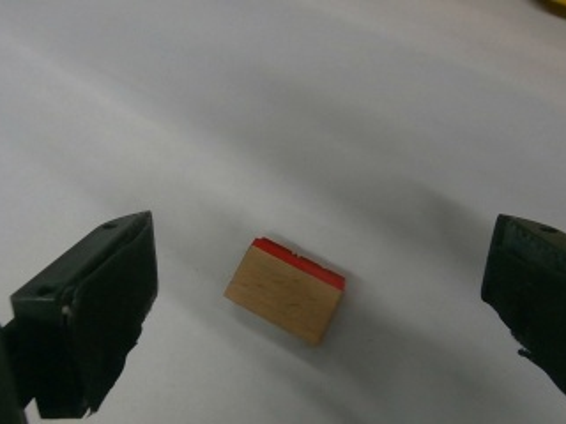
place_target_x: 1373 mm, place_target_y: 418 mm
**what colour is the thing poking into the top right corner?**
It's yellow.

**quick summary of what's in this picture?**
A small wooden block with a red strip along one edge lies on a pale surface between two dark gripper fingers.

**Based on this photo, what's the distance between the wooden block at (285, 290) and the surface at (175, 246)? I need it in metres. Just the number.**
0.053

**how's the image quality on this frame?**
It's a bit dim, soft and grainy, with blurry shadows across the surface.

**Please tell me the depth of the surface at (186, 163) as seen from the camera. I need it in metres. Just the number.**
0.166

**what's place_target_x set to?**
place_target_x is set to 1373 mm.

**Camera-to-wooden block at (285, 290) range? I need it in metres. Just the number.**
0.130

